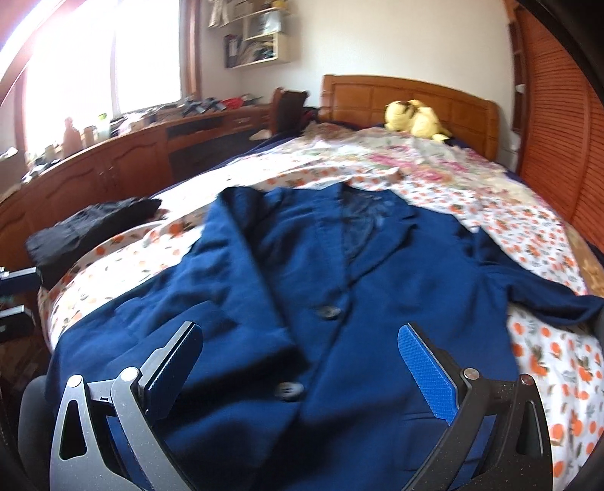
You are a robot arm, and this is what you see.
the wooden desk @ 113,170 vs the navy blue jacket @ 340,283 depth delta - 49.3 centimeters
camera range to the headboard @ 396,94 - 134.1 centimeters
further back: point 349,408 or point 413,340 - point 349,408
